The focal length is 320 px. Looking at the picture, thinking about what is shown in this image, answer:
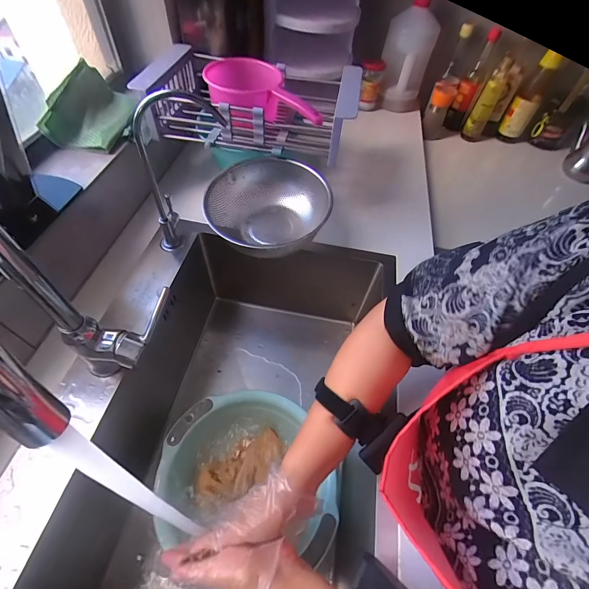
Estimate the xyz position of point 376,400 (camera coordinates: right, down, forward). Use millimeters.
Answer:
(90, 116, 350)

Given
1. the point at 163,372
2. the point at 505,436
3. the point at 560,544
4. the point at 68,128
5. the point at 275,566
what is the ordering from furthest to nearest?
the point at 163,372 → the point at 68,128 → the point at 275,566 → the point at 505,436 → the point at 560,544

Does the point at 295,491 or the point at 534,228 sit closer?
the point at 534,228

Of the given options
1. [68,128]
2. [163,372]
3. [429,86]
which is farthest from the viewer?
[429,86]

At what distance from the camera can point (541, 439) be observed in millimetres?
210

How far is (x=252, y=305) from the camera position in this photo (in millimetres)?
763

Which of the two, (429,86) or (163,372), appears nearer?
(163,372)

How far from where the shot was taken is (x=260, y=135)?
1.866ft

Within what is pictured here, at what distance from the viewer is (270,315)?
2.491 feet

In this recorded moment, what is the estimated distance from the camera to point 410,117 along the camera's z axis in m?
0.95

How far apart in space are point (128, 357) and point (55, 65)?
2.642 feet

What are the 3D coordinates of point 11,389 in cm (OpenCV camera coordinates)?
(-13.1, 4.4, 14.9)

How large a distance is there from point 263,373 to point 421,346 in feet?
1.40

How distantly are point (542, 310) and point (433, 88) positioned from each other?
916 millimetres

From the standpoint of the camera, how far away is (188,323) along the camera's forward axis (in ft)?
2.41

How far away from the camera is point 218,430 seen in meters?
0.58

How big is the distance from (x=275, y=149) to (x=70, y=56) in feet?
1.87

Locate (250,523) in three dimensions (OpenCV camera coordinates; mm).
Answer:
(-45, 232, 325)

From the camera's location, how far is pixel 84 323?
37.3 centimetres

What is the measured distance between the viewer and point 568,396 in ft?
0.65

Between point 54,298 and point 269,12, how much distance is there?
929mm

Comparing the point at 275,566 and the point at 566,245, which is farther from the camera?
the point at 275,566

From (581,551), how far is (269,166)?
0.62 m
